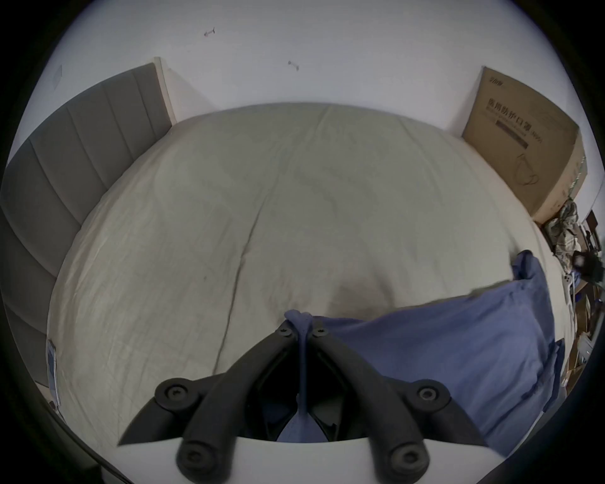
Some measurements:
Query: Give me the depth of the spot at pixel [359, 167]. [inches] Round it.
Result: 11
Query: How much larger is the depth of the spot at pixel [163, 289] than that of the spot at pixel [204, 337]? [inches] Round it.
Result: 1
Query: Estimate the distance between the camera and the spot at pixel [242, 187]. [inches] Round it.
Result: 10
